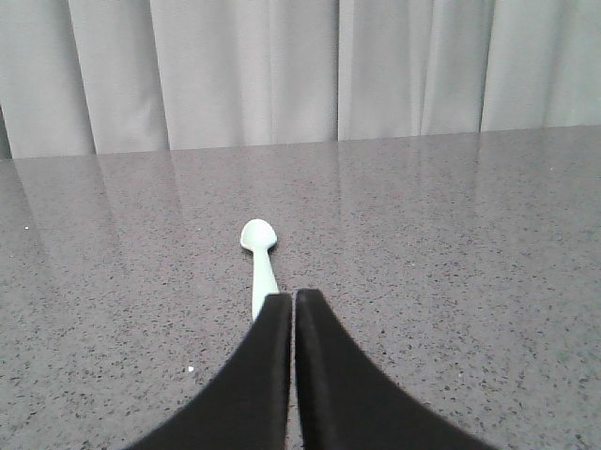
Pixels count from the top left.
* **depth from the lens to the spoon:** 0.41 meters.
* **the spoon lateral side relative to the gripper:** Left.
